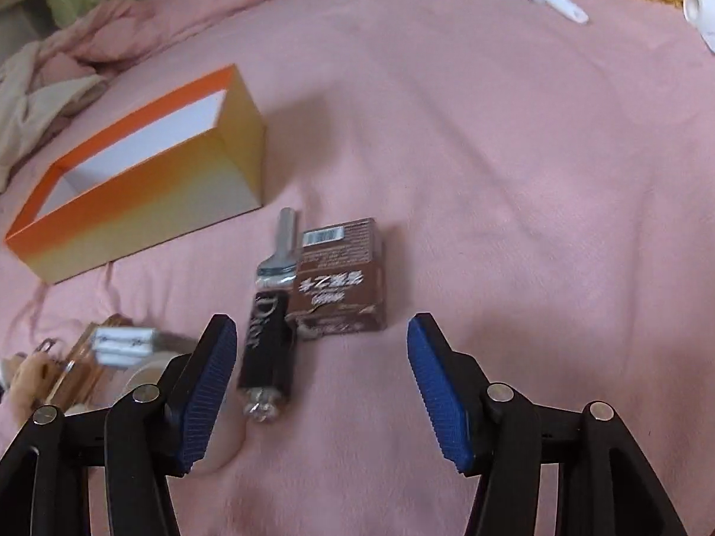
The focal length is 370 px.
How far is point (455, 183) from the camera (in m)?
0.20
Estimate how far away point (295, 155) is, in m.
0.27
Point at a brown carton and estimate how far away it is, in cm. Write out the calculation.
Pixel: (340, 284)
Edge pixels: (294, 281), (383, 273)
Size in the image = sqrt((383 - 294)**2 + (281 - 273)**2) = 89 px
Physical size ~ 4.1 cm
Distance = focal length * physical size / size in the image = 370 * 4.1 / 89 = 17.0 cm
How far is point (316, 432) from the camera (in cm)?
13.3
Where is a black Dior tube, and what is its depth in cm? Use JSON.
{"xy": [266, 349], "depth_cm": 14.9}
